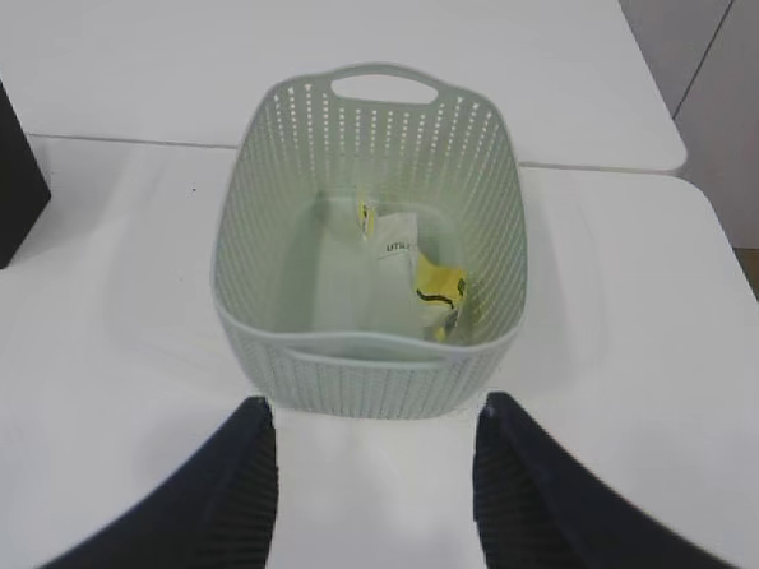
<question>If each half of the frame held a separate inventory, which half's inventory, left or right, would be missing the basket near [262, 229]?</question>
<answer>right</answer>
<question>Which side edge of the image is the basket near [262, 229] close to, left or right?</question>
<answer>left</answer>
